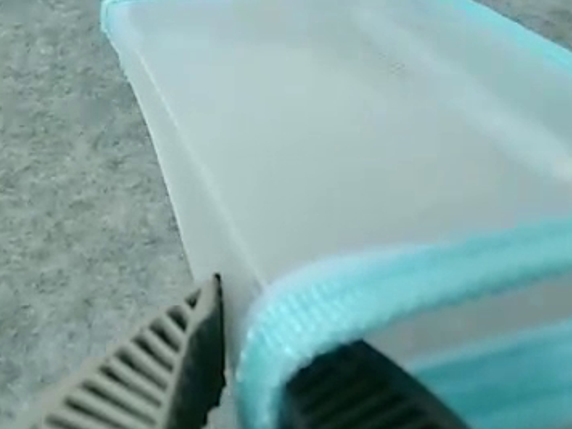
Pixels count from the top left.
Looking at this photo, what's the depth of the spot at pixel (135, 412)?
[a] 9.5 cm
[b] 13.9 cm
a
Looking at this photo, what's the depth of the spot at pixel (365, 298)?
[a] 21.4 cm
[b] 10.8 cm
b
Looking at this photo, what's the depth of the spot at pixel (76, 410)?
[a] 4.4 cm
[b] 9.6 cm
b
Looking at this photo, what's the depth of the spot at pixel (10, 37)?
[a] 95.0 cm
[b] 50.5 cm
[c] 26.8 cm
c
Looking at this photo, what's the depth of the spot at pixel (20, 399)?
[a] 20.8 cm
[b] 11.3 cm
a
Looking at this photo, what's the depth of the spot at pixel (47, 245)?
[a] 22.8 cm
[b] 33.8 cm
a
